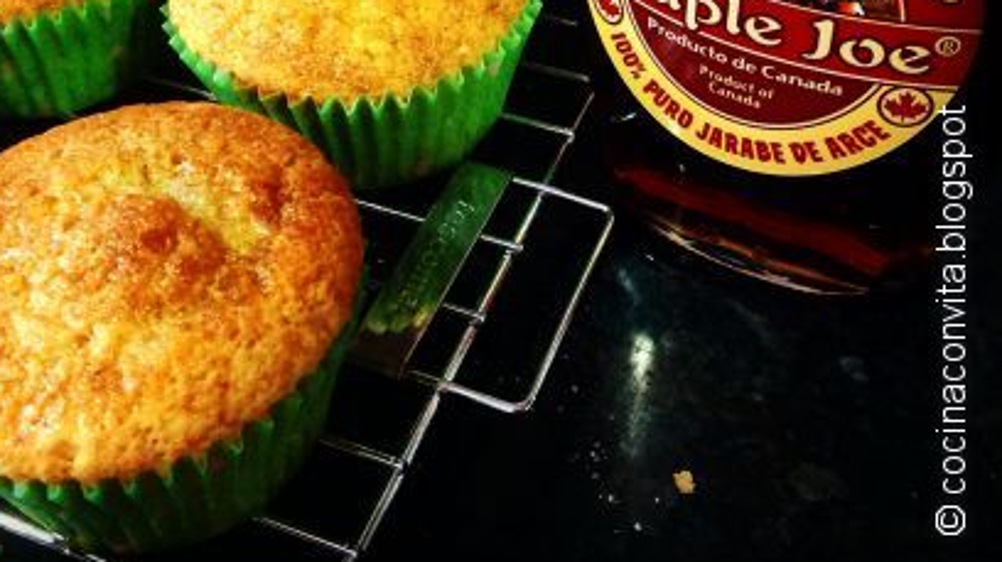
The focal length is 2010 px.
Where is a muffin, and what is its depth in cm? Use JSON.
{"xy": [359, 8], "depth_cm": 38.3}
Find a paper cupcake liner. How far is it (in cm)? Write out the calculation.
Pixel: (391, 121)
Endpoints: (224, 101), (504, 96)
Size in the image = sqrt((504 - 224)^2 + (101 - 96)^2) = 280 px
Actual size: about 5.4 cm
Distance from the camera = focal length * actual size / size in the image = 2010 * 5.4 / 280 = 38.8 cm
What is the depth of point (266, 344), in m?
0.326
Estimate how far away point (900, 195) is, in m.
0.356
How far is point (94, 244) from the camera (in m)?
0.332
